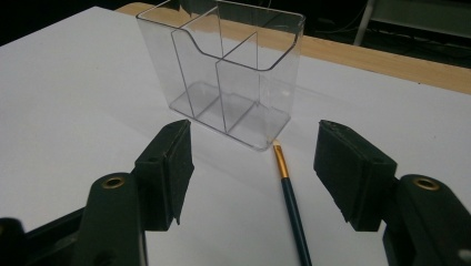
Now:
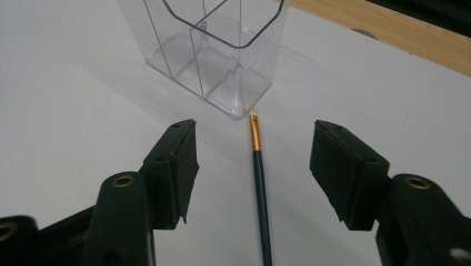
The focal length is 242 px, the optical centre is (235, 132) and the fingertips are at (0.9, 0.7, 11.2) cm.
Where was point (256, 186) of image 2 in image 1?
[290, 214]
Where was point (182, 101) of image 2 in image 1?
[205, 138]
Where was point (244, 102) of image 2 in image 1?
[267, 134]
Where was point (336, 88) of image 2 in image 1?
[354, 117]
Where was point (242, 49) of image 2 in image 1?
[266, 71]
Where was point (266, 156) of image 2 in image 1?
[294, 183]
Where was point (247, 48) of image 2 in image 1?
[270, 71]
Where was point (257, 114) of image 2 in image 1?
[280, 144]
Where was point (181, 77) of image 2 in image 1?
[203, 116]
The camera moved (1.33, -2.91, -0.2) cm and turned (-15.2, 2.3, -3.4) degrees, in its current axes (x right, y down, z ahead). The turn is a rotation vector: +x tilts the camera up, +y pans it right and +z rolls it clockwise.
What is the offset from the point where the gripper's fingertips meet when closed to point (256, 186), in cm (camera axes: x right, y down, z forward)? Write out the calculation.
In image 1: (290, 214)
Lens distortion: small
With the camera's turn undone = (290, 214) rotated by (15.2, -2.3, 3.4) degrees = (274, 149)
Shift in y = 149 - 186 = -37 px
Pixels from centre = 149 - 132 = 17 px
Depth = (focal length · move down - pixels from centre · move ahead) / shift = (242 · (-2.91) - 17 · (-0.2)) / (-37) = (-704.22 - (-3.4)) / (-37) = -700.82 / (-37) = 18.9 cm
Right of the camera = (x - centre x) · depth / focal length = (256 - 235) · 18.9 / 242 = 1.6 cm
Down from the camera = (y - centre y) · depth / focal length = (186 - 132) · 18.9 / 242 = 4.2 cm
From the fingertips = (right, down, depth) - fingertips = (1.6, 4.2, 18.9) - (0.9, 0.7, 11.2) = (0.7, 3.5, 7.7) cm
Would the fingertips close on that exact spot? no
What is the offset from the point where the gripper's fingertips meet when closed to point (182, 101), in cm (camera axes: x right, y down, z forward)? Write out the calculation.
In image 1: (205, 138)
Lens distortion: small
With the camera's turn undone = (205, 138) rotated by (15.2, -2.3, 3.4) degrees = (196, 70)
Shift in y = 70 - 101 = -31 px
Pixels from centre = 70 - 132 = -62 px
Depth = (focal length · move down - pixels from centre · move ahead) / shift = (242 · (-2.91) - (-62) · (-0.2)) / (-31) = (-704.22 - 12.4) / (-31) = -716.62 / (-31) = 23.1 cm
Right of the camera = (x - centre x) · depth / focal length = (182 - 235) · 23.1 / 242 = -5.1 cm
Down from the camera = (y - centre y) · depth / focal length = (101 - 132) · 23.1 / 242 = -3.0 cm
From the fingertips = (right, down, depth) - fingertips = (-5.1, -3.0, 23.1) - (0.9, 0.7, 11.2) = (-6.0, -3.7, 11.9) cm
Would the fingertips close on that exact spot? no
